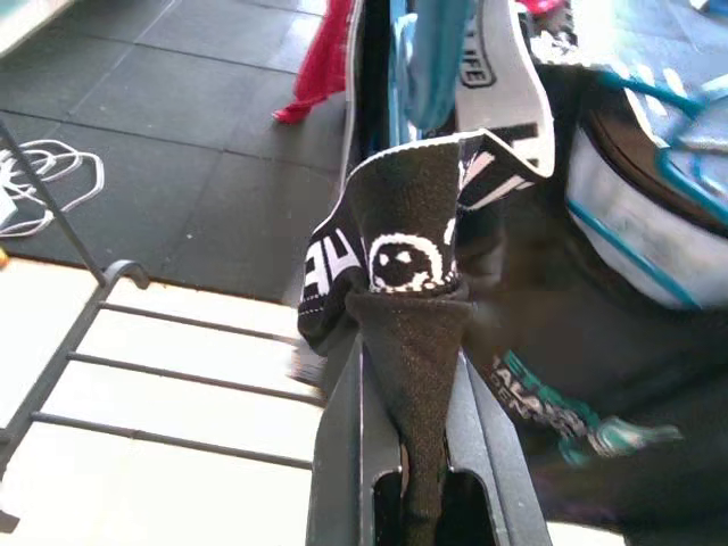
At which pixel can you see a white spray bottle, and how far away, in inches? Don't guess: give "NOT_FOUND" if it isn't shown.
NOT_FOUND

How distant is the spot at pixel (440, 176) from the spot at pixel (408, 469)?
~1.8 in

Which has more distance from the camera: the spot at pixel (105, 479) or the spot at pixel (170, 207)?
the spot at pixel (170, 207)

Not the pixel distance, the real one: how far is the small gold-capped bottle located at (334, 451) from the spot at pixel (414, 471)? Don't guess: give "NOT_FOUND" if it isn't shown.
NOT_FOUND

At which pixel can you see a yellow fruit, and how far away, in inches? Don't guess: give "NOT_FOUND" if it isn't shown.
NOT_FOUND

